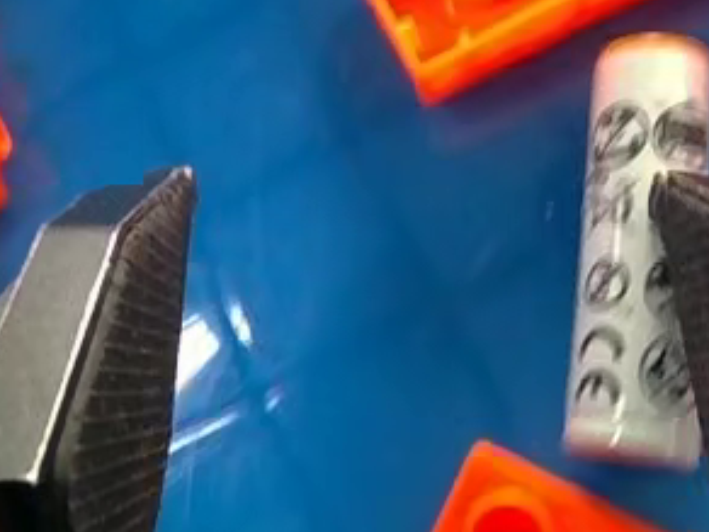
Of the surface at 76,154 and the surface at 574,231, the lower depth value goes to the surface at 574,231.
The surface at 537,467 lies at roughly 5 in from the camera.
The depth of the surface at 127,37 is 6 in.
The camera is separated from the surface at 382,258 by 5 in.
Between the surface at 32,375 and the surface at 678,244, the more distant from the lens is the surface at 678,244.
Straight-line distance, the surface at 76,154 to the surface at 678,244: 4 in.
